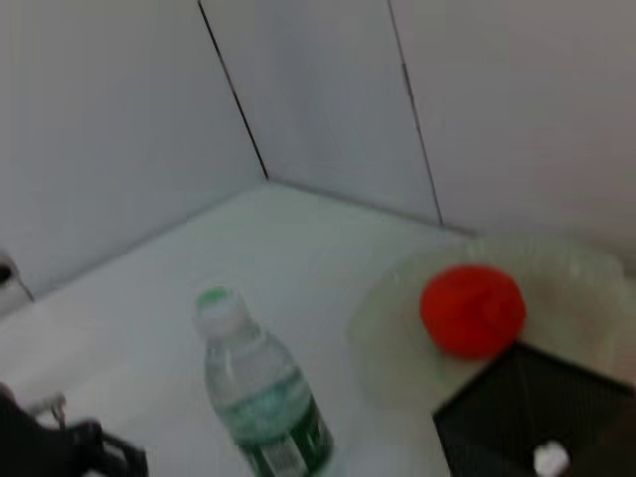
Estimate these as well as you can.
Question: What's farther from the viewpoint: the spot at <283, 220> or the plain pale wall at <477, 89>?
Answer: Seen from the camera, of the spot at <283, 220> and the plain pale wall at <477, 89> the further one is the spot at <283, 220>.

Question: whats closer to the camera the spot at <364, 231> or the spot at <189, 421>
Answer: Comparing how far the spot at <364, 231> and the spot at <189, 421> are from the camera, the nearer is the spot at <189, 421>.

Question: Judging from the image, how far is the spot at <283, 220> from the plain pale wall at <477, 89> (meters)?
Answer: The plain pale wall at <477, 89> lies at a distance from the spot at <283, 220> of about 0.422 m.

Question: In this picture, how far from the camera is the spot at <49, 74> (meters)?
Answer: The spot at <49, 74> lies at roughly 0.802 m from the camera.

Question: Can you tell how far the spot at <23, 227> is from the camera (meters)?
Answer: From where the picture was taken, the spot at <23, 227> is about 0.837 m away.

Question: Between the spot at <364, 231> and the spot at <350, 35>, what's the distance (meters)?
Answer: A straight line from the spot at <364, 231> to the spot at <350, 35> would be 0.256 m long.

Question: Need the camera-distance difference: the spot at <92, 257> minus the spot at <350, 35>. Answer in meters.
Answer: The front-to-back separation from the spot at <350, 35> back to the spot at <92, 257> is 0.248 m.

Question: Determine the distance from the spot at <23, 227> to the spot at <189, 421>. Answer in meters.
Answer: The estimated distance from the spot at <189, 421> to the spot at <23, 227> is 0.443 m.

